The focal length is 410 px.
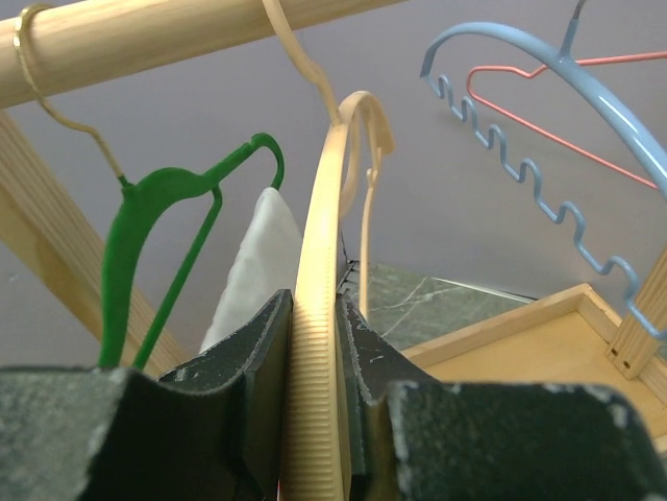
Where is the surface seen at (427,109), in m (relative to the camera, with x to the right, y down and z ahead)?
(0.128, -0.193, 0.544)

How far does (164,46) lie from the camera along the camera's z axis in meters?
0.15

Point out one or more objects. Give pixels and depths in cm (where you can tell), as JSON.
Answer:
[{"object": "green hanger", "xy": [137, 212]}, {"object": "cream hanger", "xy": [325, 198]}, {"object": "blue hanger", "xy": [584, 89]}, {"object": "white cloth", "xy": [261, 251], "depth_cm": 34.3}, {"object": "wooden rail", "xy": [156, 37], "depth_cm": 15.1}]

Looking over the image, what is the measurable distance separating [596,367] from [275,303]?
0.63 meters

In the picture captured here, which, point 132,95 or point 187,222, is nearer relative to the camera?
point 132,95

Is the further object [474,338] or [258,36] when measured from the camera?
[474,338]

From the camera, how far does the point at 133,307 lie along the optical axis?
9.80 inches

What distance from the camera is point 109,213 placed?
348 millimetres

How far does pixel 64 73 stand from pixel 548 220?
23.94 inches

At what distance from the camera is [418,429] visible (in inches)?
1.22

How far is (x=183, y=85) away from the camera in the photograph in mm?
385

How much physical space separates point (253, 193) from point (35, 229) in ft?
1.12

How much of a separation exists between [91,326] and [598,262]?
0.66m

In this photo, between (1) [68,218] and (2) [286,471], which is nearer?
(2) [286,471]

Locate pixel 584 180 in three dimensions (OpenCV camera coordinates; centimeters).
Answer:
(32.7, -9.5, 52.4)

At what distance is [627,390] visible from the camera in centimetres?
56.1

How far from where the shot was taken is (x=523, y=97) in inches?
18.90

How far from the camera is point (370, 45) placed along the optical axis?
1.663ft
